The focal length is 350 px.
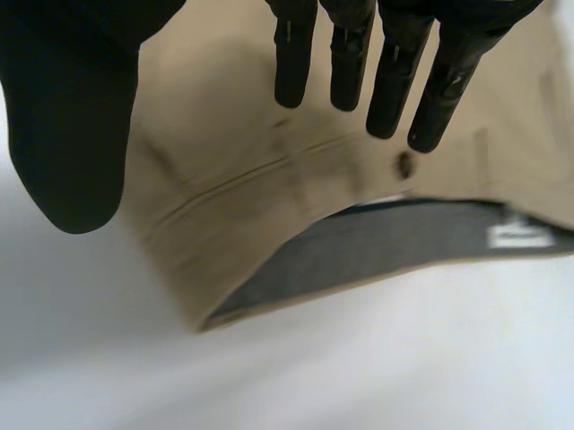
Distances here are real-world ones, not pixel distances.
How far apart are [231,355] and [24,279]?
0.355 feet

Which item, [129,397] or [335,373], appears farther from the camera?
[335,373]

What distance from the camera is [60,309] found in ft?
0.553

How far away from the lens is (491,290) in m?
0.251

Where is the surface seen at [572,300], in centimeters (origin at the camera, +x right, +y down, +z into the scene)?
(23.2, 7.1, 28.2)

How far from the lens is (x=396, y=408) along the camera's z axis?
22.2 cm

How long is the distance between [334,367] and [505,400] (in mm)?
138

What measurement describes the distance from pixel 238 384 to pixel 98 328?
0.079 metres

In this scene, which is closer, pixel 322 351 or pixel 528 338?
pixel 322 351

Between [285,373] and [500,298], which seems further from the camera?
[500,298]

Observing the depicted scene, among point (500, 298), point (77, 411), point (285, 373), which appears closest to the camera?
point (77, 411)

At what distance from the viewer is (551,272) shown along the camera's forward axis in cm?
27.6

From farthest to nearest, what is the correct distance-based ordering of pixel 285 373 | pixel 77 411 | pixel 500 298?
pixel 500 298, pixel 285 373, pixel 77 411

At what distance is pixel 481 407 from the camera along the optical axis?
0.241m

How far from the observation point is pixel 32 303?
0.542 feet

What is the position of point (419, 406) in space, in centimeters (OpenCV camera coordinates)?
(8.8, 12.6, 22.7)

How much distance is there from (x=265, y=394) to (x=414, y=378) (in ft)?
0.330

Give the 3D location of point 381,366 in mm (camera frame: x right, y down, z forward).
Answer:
(61, 97, 221)

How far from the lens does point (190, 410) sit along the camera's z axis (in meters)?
0.184

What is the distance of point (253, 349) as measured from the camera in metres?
0.196

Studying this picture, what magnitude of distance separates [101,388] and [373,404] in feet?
0.509

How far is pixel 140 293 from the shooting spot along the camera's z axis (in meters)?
0.179

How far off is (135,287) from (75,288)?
1.08 inches
